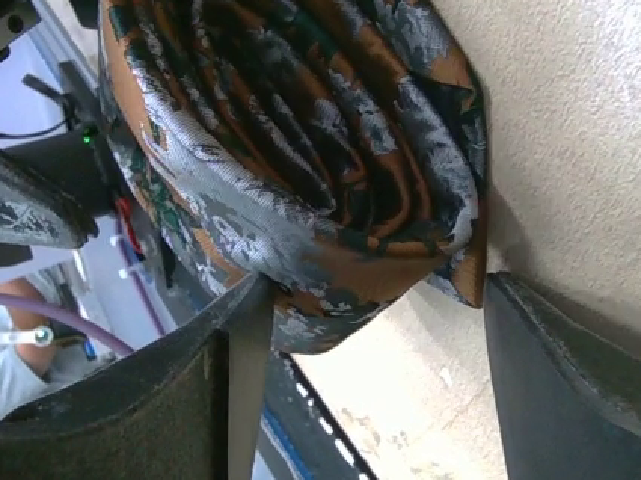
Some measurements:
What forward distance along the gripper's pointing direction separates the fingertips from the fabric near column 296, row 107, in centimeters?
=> Approx. 2.7 cm
